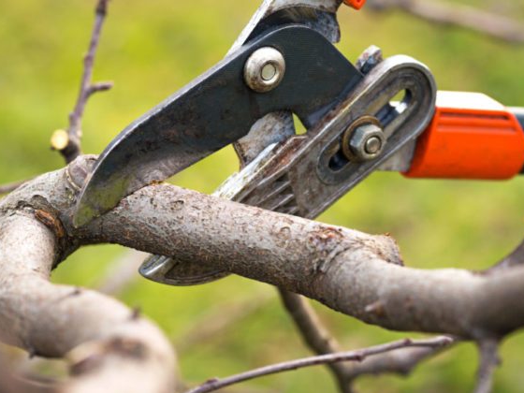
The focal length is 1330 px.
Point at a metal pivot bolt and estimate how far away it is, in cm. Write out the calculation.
Position in the image: (265, 69)
Edge pixels: (254, 90), (274, 49)
Size in the image = √((274 − 254)² + (90 − 49)²) = 46 px
Physical size ≈ 1.5 cm
Distance from the camera = focal length × physical size / size in the image = 1330 × 1.5 / 46 = 43.4 cm
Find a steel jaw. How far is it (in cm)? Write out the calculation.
Position in the image: (322, 156)
Edge pixels: (153, 280), (431, 75)
Size in the image = √((431 − 153)² + (280 − 75)²) = 345 px
Physical size ≈ 12.1 cm
Distance from the camera = focal length × physical size / size in the image = 1330 × 12.1 / 345 = 46.6 cm
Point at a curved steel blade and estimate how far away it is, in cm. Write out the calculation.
Position in the image: (216, 115)
Edge pixels: (79, 196), (337, 50)
Size in the image = √((337 − 79)² + (196 − 50)²) = 296 px
Physical size ≈ 9.8 cm
Distance from the camera = focal length × physical size / size in the image = 1330 × 9.8 / 296 = 44.0 cm
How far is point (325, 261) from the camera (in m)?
0.41
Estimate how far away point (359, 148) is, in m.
0.46
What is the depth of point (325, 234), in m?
0.41
